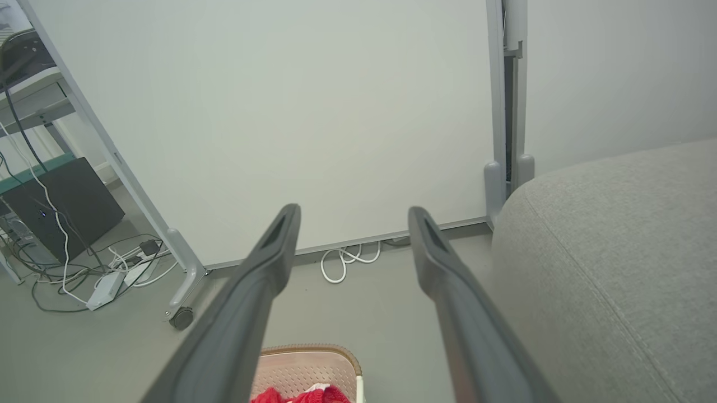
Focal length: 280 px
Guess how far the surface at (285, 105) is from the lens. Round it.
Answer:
65 centimetres
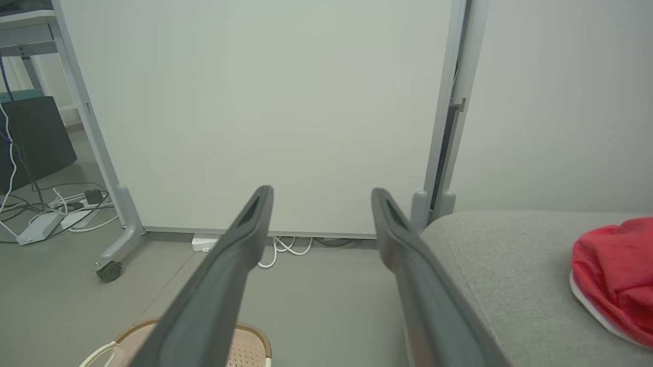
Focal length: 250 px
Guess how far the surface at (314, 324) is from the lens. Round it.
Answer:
63 centimetres
